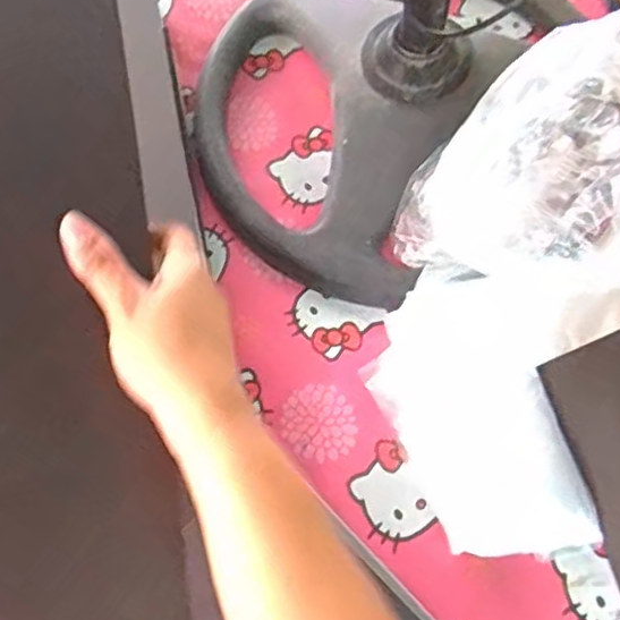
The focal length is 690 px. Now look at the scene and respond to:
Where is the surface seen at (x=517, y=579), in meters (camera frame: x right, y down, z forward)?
(0.158, 0.206, 0.527)

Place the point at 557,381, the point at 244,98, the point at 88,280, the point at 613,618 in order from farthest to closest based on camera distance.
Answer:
the point at 244,98, the point at 557,381, the point at 613,618, the point at 88,280

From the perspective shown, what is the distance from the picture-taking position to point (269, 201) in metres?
0.670

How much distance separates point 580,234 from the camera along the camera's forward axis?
1.870 feet

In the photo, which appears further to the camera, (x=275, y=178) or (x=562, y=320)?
(x=275, y=178)

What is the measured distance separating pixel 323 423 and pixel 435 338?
4.81 inches

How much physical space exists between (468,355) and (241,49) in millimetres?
397

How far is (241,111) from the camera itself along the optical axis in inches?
28.07

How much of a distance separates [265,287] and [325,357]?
0.087 metres

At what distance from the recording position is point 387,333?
0.608m

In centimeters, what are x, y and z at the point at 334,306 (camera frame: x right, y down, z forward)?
(2.2, -0.2, 62.5)

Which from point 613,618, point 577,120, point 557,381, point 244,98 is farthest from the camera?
point 244,98

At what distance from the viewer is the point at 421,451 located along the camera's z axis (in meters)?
0.563

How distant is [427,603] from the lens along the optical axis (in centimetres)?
52.2

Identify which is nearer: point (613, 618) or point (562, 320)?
point (613, 618)

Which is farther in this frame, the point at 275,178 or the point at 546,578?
the point at 275,178

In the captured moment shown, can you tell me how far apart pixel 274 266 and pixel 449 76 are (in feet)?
0.722

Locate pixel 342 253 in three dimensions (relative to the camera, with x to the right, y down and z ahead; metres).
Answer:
(0.027, -0.048, 0.604)

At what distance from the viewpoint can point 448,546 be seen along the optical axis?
1.758ft

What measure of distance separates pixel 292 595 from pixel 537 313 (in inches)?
15.15

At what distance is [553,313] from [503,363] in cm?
5.8

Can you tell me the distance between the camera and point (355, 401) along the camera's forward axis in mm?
588

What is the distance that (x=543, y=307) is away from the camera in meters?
0.602
